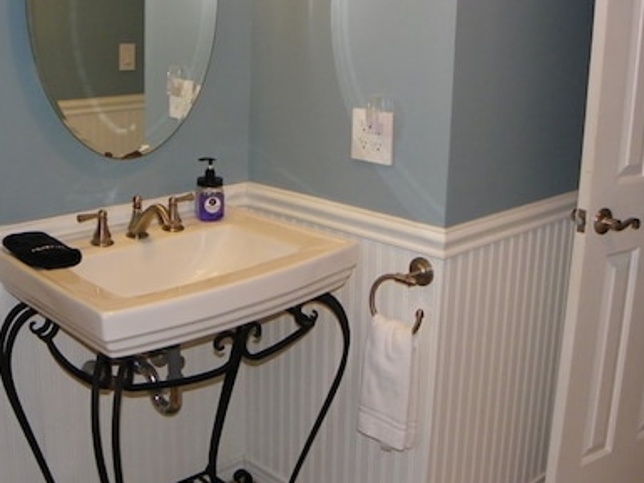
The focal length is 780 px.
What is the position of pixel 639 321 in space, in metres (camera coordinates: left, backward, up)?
(-0.86, -2.16, -0.21)

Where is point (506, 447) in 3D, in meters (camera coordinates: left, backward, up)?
(-0.51, -2.22, -0.57)

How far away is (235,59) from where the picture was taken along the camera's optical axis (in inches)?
82.7

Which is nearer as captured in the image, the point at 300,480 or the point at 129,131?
the point at 129,131

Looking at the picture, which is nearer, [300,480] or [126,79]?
[126,79]

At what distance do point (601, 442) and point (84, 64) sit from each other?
66.5 inches

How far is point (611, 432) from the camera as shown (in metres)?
2.22

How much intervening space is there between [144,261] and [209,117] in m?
0.47

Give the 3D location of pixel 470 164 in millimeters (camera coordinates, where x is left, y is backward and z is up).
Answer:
(-349, -1831, 182)

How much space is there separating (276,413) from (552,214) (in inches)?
37.9

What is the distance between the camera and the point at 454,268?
6.07 ft

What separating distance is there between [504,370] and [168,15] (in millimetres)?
1281

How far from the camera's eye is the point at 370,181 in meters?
1.92

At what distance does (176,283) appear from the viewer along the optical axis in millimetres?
1892

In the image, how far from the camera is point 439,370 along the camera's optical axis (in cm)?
190

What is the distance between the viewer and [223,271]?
1.97 m

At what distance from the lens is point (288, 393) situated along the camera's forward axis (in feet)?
7.35

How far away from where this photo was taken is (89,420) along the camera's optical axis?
199 cm

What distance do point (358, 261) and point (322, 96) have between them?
432 millimetres

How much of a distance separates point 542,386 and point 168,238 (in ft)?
3.84

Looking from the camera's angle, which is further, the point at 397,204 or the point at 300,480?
the point at 300,480
